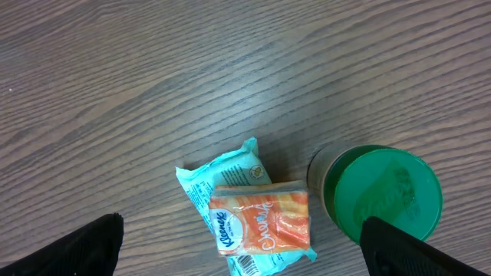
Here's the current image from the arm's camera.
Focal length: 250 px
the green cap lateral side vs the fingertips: Right.
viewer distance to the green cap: 149 millimetres.
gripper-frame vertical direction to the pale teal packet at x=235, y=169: Down.
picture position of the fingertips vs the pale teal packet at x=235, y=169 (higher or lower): Lower.
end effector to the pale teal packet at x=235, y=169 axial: 105 millimetres.
